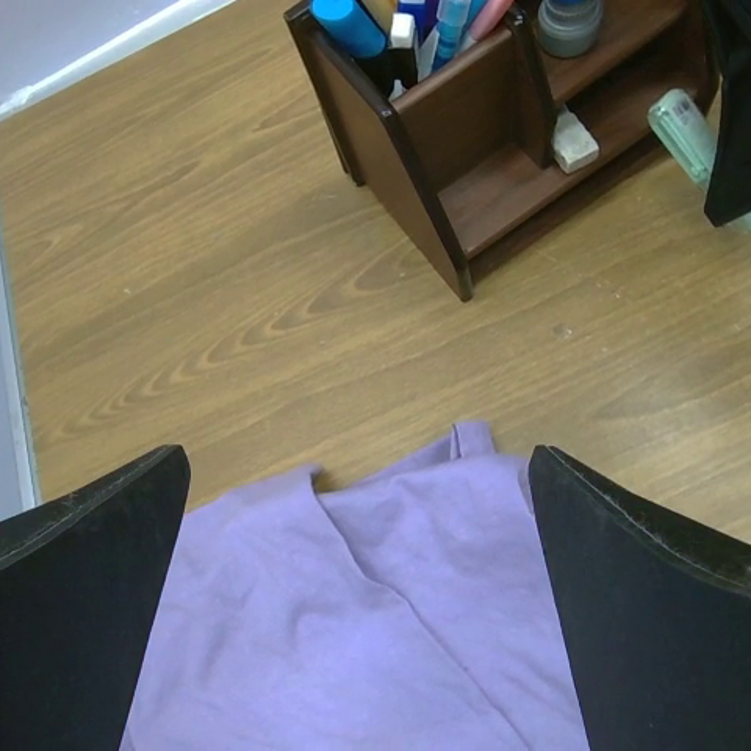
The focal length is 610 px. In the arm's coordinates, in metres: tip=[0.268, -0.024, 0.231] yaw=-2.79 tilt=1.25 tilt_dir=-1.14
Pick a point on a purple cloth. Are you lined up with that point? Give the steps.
Purple cloth: pixel (376, 614)
Where the gripper would land, going straight down: (453, 545)
Gap right in the image ≈ -0.044 m
Gap up in the image ≈ -0.034 m
Image right, in the arm's axes = (cos(yaw), sin(yaw)) = (cos(-2.79), sin(-2.79)) = (-0.939, -0.344)
Image up, in the arm's axes = (-sin(yaw), cos(yaw)) = (0.344, -0.939)
Move = gap right × image right + gap up × image up = -0.044 × (-0.939, -0.344) + (-0.034) × (0.344, -0.939) = (0.030, 0.047) m
Target = tip + move = (0.268, -0.024) + (0.030, 0.047) = (0.298, 0.023) m
Length of the move = √(0.030² + 0.047²) = 0.056 m
Lined up (within 0.02 m)? 0.056 ≥ 0.02, so no
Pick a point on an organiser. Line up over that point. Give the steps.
Organiser: pixel (452, 155)
Where the gripper would land, going straight down: (453, 545)
Gap right in the image ≈ 0.015 m
Gap up in the image ≈ 0.207 m
Image right, in the arm's axes = (cos(yaw), sin(yaw)) = (cos(-2.79), sin(-2.79)) = (-0.939, -0.344)
Image up, in the arm's axes = (-sin(yaw), cos(yaw)) = (0.344, -0.939)
Move = gap right × image right + gap up × image up = 0.015 × (-0.939, -0.344) + 0.207 × (0.344, -0.939) = (0.057, -0.200) m
Target = tip + move = (0.268, -0.024) + (0.057, -0.200) = (0.325, -0.224) m
Length of the move = √(0.057² + (-0.200)²) = 0.208 m
Lined up before moving (within 0.02 m)? 0.208 ≥ 0.02, so no
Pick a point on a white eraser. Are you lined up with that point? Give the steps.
White eraser: pixel (574, 147)
Where the gripper would land, going straight down: (453, 545)
Gap right in the image ≈ 0.083 m
Gap up in the image ≈ 0.210 m
Image right, in the arm's axes = (cos(yaw), sin(yaw)) = (cos(-2.79), sin(-2.79)) = (-0.939, -0.344)
Image up, in the arm's axes = (-sin(yaw), cos(yaw)) = (0.344, -0.939)
Move = gap right × image right + gap up × image up = 0.083 × (-0.939, -0.344) + 0.210 × (0.344, -0.939) = (-0.006, -0.226) m
Target = tip + move = (0.268, -0.024) + (-0.006, -0.226) = (0.262, -0.250) m
Length of the move = √((-0.006)² + (-0.226)²) = 0.226 m
Lined up (within 0.02 m)? 0.226 ≥ 0.02, so no
